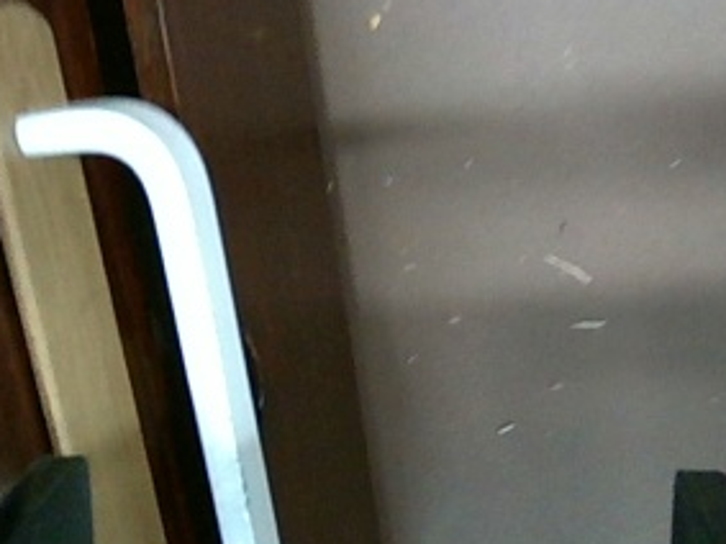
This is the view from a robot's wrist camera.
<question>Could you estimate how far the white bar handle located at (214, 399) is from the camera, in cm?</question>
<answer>I'd say 19.9 cm.</answer>
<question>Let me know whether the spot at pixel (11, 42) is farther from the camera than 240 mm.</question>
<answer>no</answer>
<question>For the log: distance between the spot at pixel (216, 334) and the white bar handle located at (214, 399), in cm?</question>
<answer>I'd say 1.3 cm.</answer>
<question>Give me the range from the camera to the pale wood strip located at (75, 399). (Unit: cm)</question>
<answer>19.6 cm or so.</answer>
